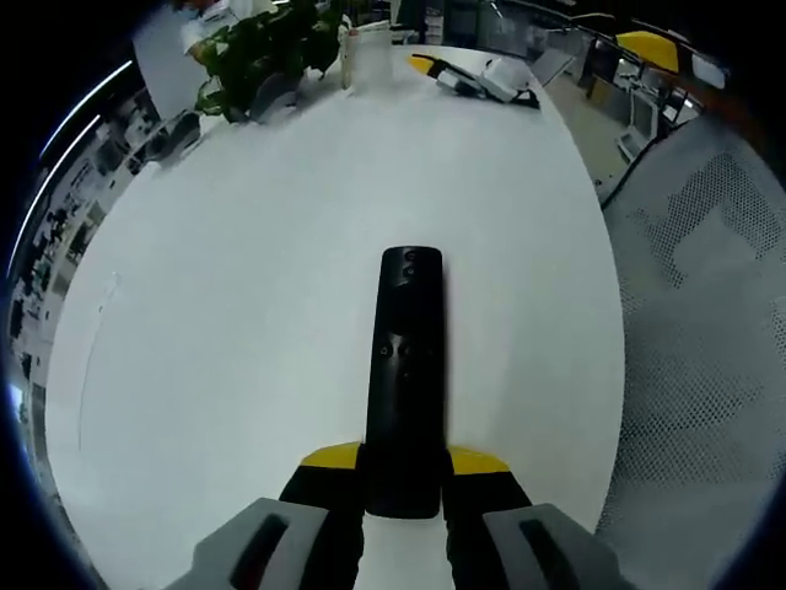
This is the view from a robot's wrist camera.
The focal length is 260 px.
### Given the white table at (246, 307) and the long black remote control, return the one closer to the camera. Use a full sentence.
Between the white table and the long black remote control, the one closer to the camera is the long black remote control.

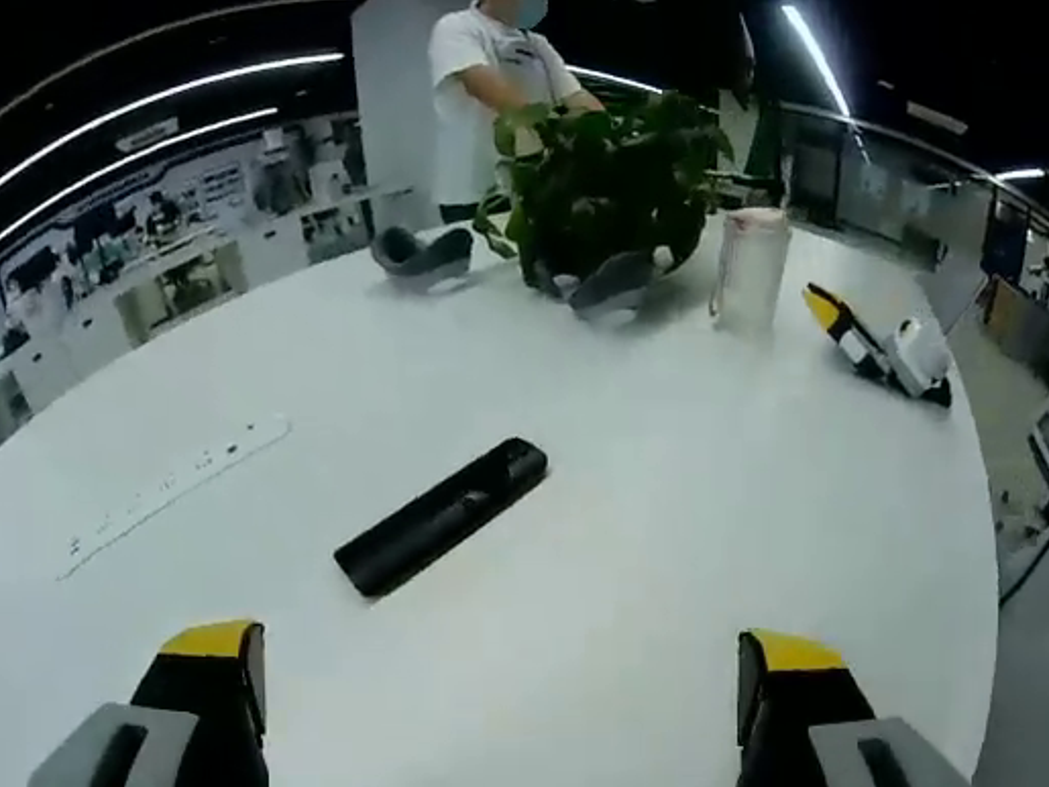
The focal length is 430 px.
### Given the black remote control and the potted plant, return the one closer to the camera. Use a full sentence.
Between the black remote control and the potted plant, the one closer to the camera is the black remote control.

